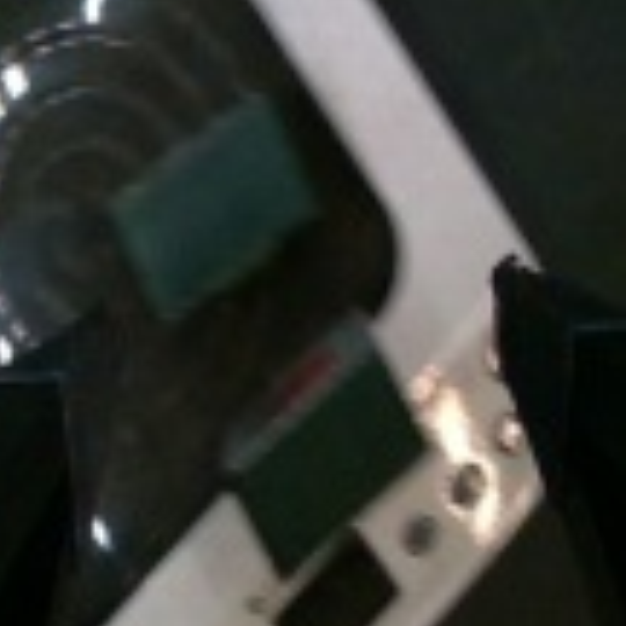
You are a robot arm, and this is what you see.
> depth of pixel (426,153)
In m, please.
0.228 metres
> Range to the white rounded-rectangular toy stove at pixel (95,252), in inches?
9.1 inches
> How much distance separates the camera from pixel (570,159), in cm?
23.8 centimetres
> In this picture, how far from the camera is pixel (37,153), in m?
0.228 metres
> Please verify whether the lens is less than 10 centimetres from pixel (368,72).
no
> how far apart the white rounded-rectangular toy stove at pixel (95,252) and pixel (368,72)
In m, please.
0.077 metres
